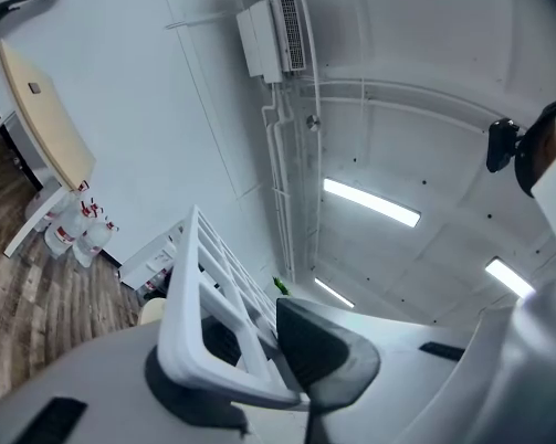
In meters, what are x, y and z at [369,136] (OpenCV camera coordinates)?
(1.328, -1.210, 2.121)

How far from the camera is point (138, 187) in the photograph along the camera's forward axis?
1586mm

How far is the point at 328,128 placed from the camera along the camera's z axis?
2455mm

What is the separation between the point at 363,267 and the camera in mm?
4012

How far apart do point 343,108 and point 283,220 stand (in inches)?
89.87

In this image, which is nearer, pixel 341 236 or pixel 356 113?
pixel 356 113

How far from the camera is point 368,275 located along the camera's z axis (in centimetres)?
400.4

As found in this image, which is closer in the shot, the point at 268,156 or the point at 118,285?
the point at 118,285

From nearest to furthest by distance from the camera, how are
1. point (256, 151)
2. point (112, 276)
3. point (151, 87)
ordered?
1. point (151, 87)
2. point (112, 276)
3. point (256, 151)

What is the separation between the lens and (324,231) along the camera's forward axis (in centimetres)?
424.9

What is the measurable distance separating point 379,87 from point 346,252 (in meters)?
3.534

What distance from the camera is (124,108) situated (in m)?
1.110

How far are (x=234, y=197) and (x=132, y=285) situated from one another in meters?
2.112

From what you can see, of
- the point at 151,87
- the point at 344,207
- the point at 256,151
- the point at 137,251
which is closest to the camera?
the point at 151,87

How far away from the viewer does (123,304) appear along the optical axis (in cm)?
132.1

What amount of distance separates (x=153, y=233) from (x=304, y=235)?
3.396 meters

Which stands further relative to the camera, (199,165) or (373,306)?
(373,306)

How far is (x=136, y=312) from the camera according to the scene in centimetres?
148.0

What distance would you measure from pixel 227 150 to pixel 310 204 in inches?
83.26

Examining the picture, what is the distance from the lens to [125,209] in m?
1.548

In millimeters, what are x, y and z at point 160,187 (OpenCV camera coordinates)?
(-1481, -452, 1801)

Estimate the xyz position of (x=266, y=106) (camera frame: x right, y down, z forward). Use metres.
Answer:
(-0.116, -1.539, 1.966)

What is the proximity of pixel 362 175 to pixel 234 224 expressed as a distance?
239.8cm
